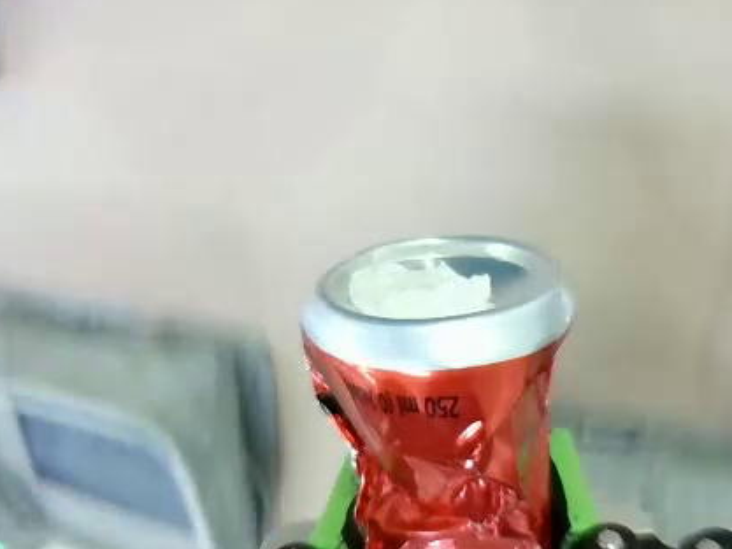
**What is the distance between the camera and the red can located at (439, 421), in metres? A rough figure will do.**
0.10 m

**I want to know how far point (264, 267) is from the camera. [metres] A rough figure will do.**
0.38 m

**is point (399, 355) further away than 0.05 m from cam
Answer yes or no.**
yes

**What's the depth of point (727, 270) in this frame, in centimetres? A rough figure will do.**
29 cm

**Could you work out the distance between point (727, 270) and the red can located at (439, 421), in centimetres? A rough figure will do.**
26 cm

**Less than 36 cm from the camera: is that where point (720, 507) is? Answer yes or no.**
yes

